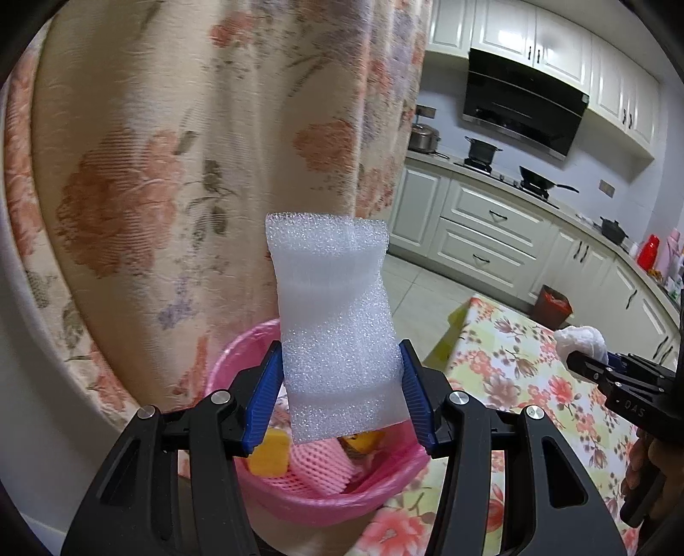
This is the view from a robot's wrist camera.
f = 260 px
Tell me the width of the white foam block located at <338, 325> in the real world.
The white foam block located at <338, 325>: about 51 millimetres.
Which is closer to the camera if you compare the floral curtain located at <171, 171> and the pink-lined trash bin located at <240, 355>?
I'd say the floral curtain.
